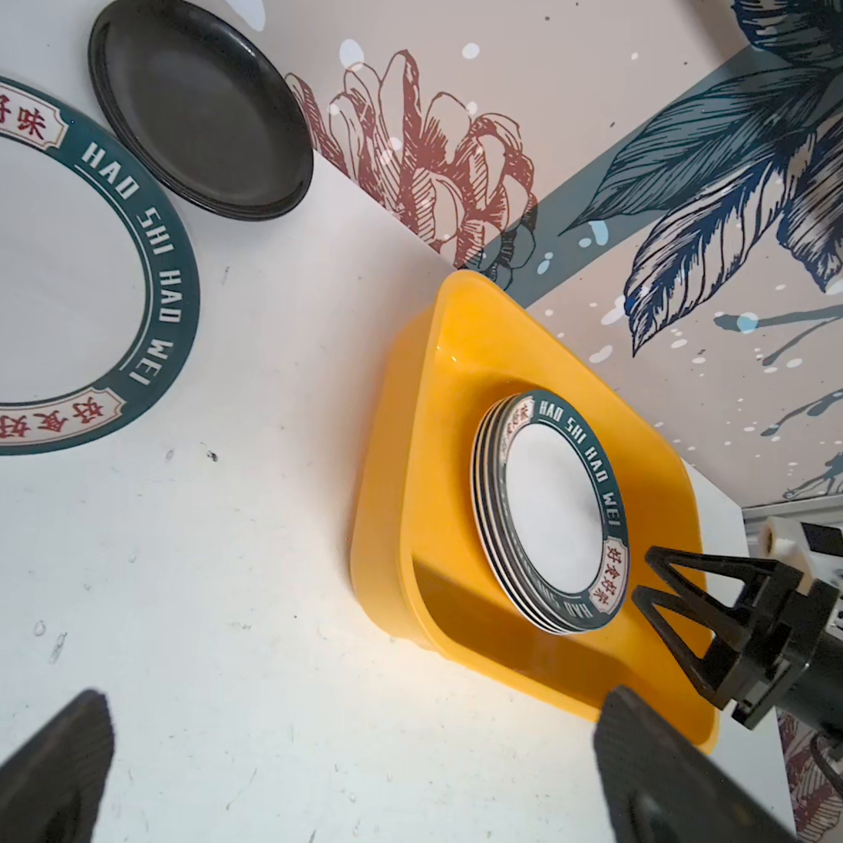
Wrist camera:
Input: Should the gripper translate right or left in the image frame to increase separation from the black plate at (198, 107)? Answer in JSON.
Output: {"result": "right"}
Input: Can you tell me whether moving the gripper 200 mm forward would bring its fingertips beyond the black plate at (198, 107)? Answer in JSON.
Output: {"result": false}
Input: Should the gripper move down or up in the image if it needs to back off from the black plate at (198, 107)? Answer in JSON.
Output: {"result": "down"}
